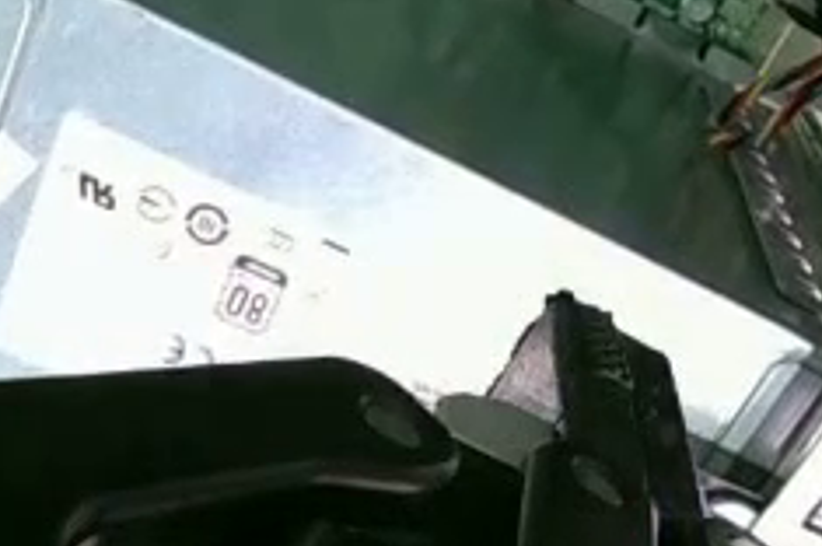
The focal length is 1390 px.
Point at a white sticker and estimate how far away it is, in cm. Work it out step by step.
Location: (152, 264)
Endpoints: (26, 230), (312, 333)
Span in pixels = sqrt((312 - 26)^2 + (333 - 230)^2) = 304 px
True span ≈ 4.6 cm
Distance from the camera = focal length * true span / span in pixels = 1390 * 4.6 / 304 = 21.0 cm
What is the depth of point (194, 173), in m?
0.207
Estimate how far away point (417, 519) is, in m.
0.114
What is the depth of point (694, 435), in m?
0.226
